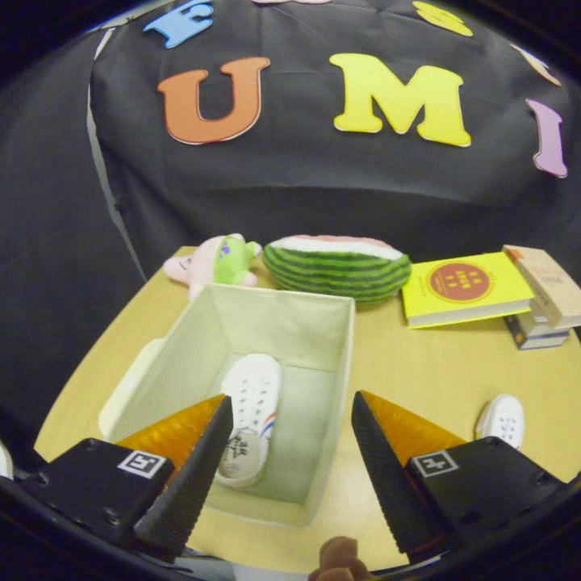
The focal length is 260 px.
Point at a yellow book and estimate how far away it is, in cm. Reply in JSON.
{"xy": [465, 289], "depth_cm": 43.1}
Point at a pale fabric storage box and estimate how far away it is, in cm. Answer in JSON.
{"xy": [239, 321], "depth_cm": 34.3}
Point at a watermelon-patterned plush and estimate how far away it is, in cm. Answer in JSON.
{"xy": [353, 267], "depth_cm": 44.0}
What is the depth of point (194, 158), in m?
0.634
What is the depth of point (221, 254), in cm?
52.0
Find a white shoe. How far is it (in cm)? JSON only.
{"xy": [249, 386], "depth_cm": 30.5}
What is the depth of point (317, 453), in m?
0.267
